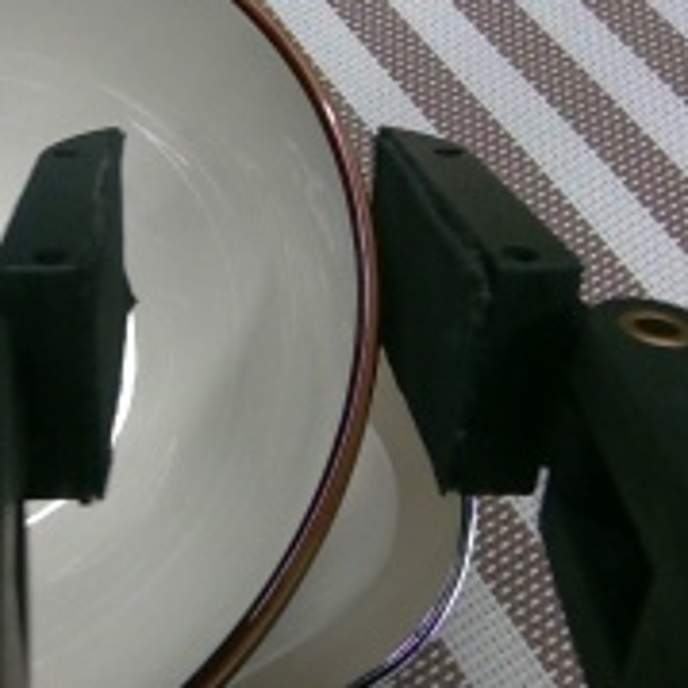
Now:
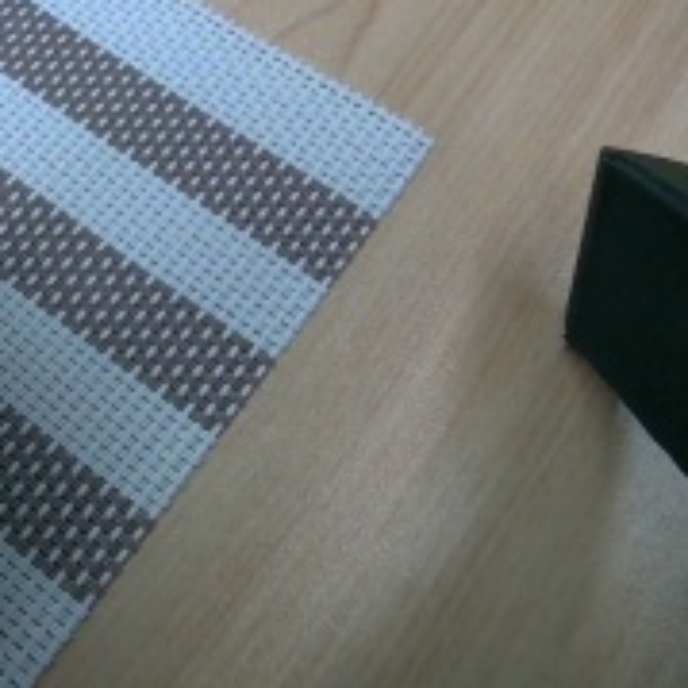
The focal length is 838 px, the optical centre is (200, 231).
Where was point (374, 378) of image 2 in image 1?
out of view
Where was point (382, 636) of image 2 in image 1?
out of view
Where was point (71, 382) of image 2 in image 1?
out of view
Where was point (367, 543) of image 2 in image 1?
out of view
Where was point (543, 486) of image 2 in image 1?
out of view
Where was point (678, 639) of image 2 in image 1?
out of view
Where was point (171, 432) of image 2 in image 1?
out of view
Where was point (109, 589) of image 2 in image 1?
out of view
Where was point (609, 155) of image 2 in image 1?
on the gripper
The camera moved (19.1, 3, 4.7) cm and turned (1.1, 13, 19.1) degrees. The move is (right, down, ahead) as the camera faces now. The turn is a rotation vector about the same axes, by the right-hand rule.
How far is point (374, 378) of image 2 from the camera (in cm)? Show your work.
Match in image 1: out of view, so can't triangulate
Depth by eye ~ 9.9 cm
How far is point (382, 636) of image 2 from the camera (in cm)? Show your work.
Match in image 1: out of view, so can't triangulate
Depth by eye ~ 8.8 cm
